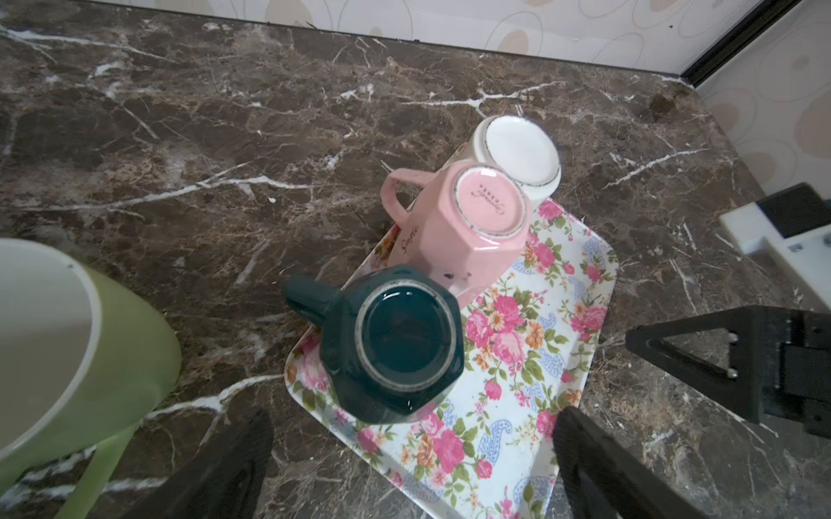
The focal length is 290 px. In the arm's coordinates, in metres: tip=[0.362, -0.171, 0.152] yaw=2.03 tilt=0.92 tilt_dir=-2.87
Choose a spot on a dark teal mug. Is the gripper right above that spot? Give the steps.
Dark teal mug: at (391, 321)
Spot straight below the gripper: (391, 423)
Gap right in the image ≈ -0.002 m
Gap up in the image ≈ 0.038 m
Image right, in the arm's axes = (cos(yaw), sin(yaw)) = (cos(2.03), sin(2.03)) = (-0.443, 0.896)
Image up, in the arm's axes = (-sin(yaw), cos(yaw)) = (-0.896, -0.443)
Move = gap right × image right + gap up × image up = -0.002 × (-0.443, 0.896) + 0.038 × (-0.896, -0.443) = (-0.033, -0.019) m
Goal = tip + move = (0.362, -0.171) + (-0.033, -0.019) = (0.329, -0.190) m
Length of the move = √((-0.033)² + (-0.019)²) = 0.038 m
Lined up (within 0.02 m)? 0.038 ≥ 0.02, so no
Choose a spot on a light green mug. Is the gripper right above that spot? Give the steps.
Light green mug: at (91, 354)
Spot straight below the gripper: (391, 423)
Gap right in the image ≈ -0.115 m
Gap up in the image ≈ 0.024 m
Image right, in the arm's axes = (cos(yaw), sin(yaw)) = (cos(2.03), sin(2.03)) = (-0.443, 0.896)
Image up, in the arm's axes = (-sin(yaw), cos(yaw)) = (-0.896, -0.443)
Move = gap right × image right + gap up × image up = -0.115 × (-0.443, 0.896) + 0.024 × (-0.896, -0.443) = (0.029, -0.114) m
Goal = tip + move = (0.362, -0.171) + (0.029, -0.114) = (0.391, -0.285) m
Length of the move = √(0.029² + (-0.114)²) = 0.118 m
Lined up (within 0.02 m)? 0.118 ≥ 0.02, so no
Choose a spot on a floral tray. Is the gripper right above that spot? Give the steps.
Floral tray: at (471, 462)
Spot straight below the gripper: (391, 423)
Gap right in the image ≈ 0.085 m
Gap up in the image ≈ -0.031 m
Image right, in the arm's axes = (cos(yaw), sin(yaw)) = (cos(2.03), sin(2.03)) = (-0.443, 0.896)
Image up, in the arm's axes = (-sin(yaw), cos(yaw)) = (-0.896, -0.443)
Move = gap right × image right + gap up × image up = 0.085 × (-0.443, 0.896) + (-0.031) × (-0.896, -0.443) = (-0.010, 0.090) m
Goal = tip + move = (0.362, -0.171) + (-0.010, 0.090) = (0.352, -0.081) m
Length of the move = √((-0.010)² + 0.090²) = 0.091 m
Lined up (within 0.02 m)? 0.091 ≥ 0.02, so no
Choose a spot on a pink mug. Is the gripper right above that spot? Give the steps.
Pink mug: at (465, 224)
Spot straight below the gripper: (391, 423)
Gap right in the image ≈ 0.038 m
Gap up in the image ≈ 0.091 m
Image right, in the arm's axes = (cos(yaw), sin(yaw)) = (cos(2.03), sin(2.03)) = (-0.443, 0.896)
Image up, in the arm's axes = (-sin(yaw), cos(yaw)) = (-0.896, -0.443)
Move = gap right × image right + gap up × image up = 0.038 × (-0.443, 0.896) + 0.091 × (-0.896, -0.443) = (-0.098, -0.006) m
Goal = tip + move = (0.362, -0.171) + (-0.098, -0.006) = (0.264, -0.177) m
Length of the move = √((-0.098)² + (-0.006)²) = 0.098 m
Lined up (within 0.02 m)? 0.098 ≥ 0.02, so no
